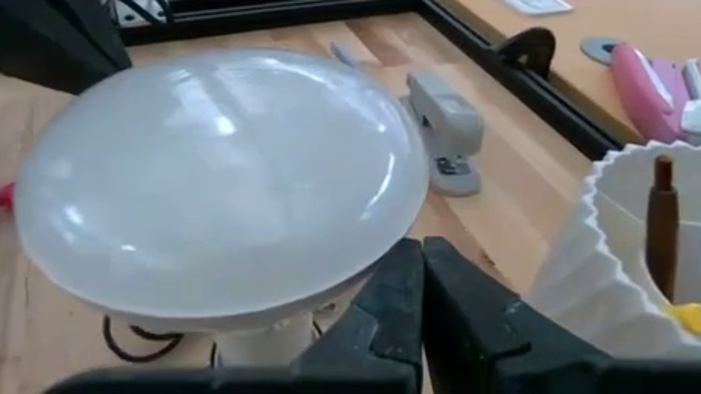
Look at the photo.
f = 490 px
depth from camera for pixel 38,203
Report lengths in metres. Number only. 0.107
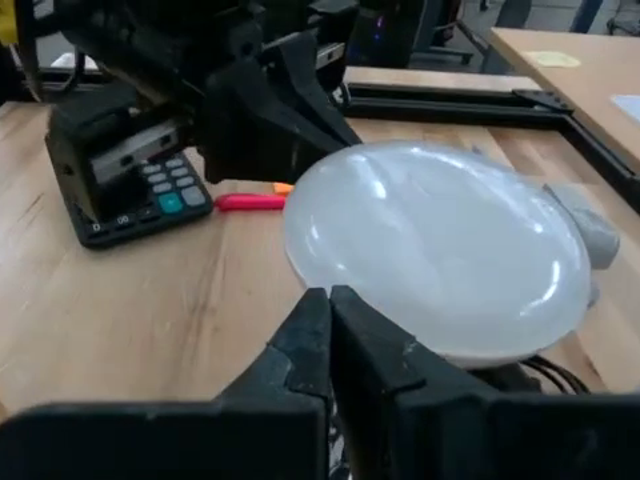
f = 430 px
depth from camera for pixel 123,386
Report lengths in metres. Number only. 0.252
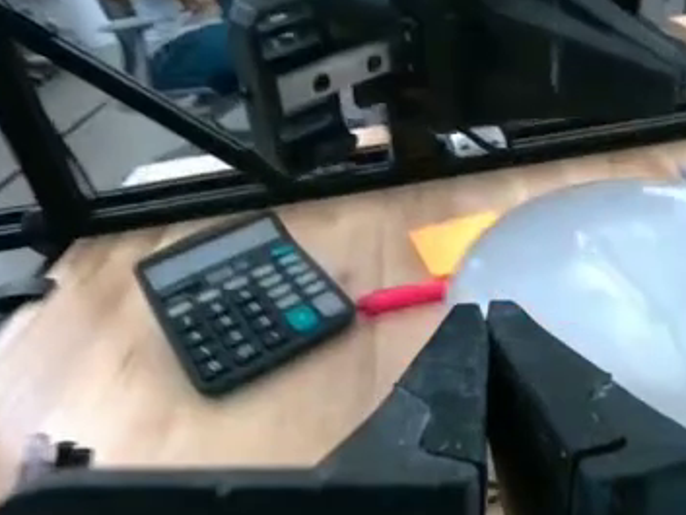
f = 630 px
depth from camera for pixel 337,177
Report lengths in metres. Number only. 0.612
